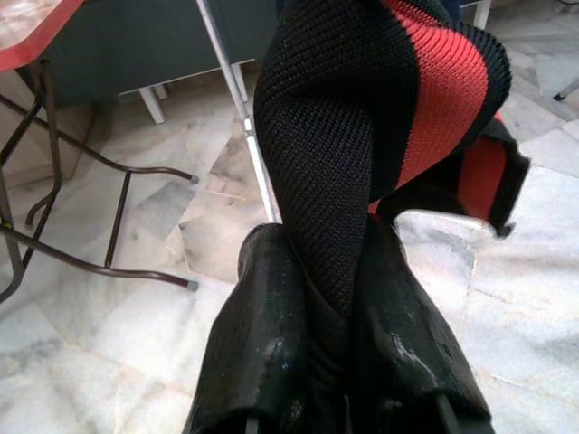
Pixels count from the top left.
Input: Range to the spot at pixel column 17, row 32?
A. 15.6 cm
B. 43.9 cm
C. 26.2 cm
Output: B. 43.9 cm
Input: Do you think the spot at pixel column 67, row 414 or the spot at pixel column 285, row 34 is closer to the camera?
A. the spot at pixel column 67, row 414
B. the spot at pixel column 285, row 34
Output: B. the spot at pixel column 285, row 34
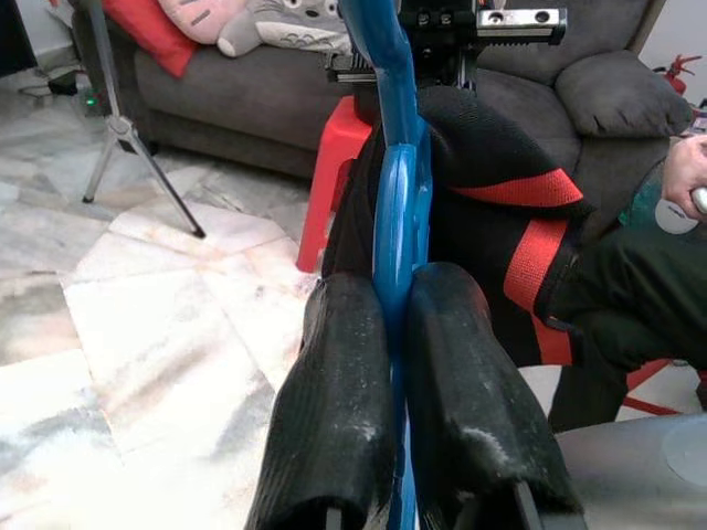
Input: Range to the spot at pixel column 530, row 145?
A. 13.2 cm
B. 6.4 cm
Output: A. 13.2 cm
Input: Do you think the spot at pixel column 235, row 504 or the spot at pixel column 325, row 214 is closer to the camera?
A. the spot at pixel column 235, row 504
B. the spot at pixel column 325, row 214
Output: A. the spot at pixel column 235, row 504
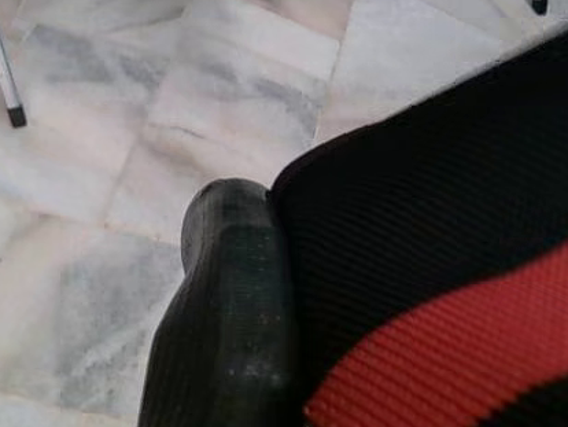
Input: Range to the spot at pixel column 137, row 120?
A. 85.9 cm
B. 48.3 cm
C. 27.2 cm
D. 152.5 cm
Output: A. 85.9 cm
Input: Do you think the spot at pixel column 409, row 327 or the spot at pixel column 117, row 37 is closer to the camera?
A. the spot at pixel column 409, row 327
B. the spot at pixel column 117, row 37
Output: A. the spot at pixel column 409, row 327
